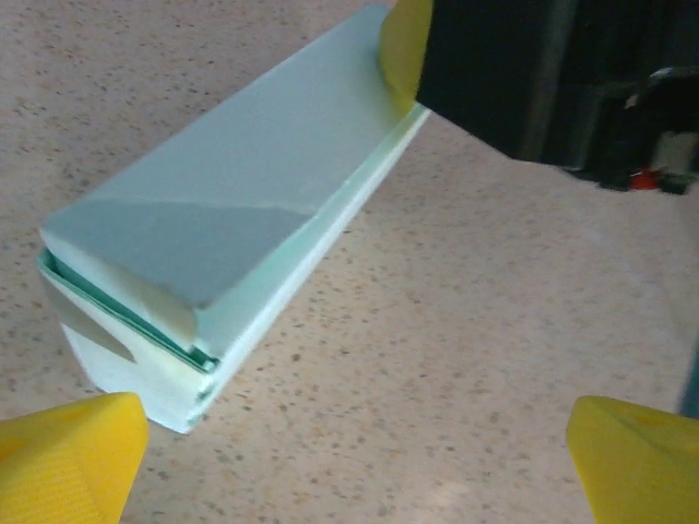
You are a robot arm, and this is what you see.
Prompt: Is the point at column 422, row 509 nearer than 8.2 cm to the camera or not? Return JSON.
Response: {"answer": false}

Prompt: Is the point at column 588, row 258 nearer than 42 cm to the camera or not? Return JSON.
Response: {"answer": true}

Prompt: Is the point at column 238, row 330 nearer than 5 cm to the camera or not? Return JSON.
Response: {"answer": false}

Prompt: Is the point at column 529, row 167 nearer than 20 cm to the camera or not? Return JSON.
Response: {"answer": false}

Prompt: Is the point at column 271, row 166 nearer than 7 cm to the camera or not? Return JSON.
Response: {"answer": false}

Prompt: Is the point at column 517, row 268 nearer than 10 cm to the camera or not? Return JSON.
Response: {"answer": false}

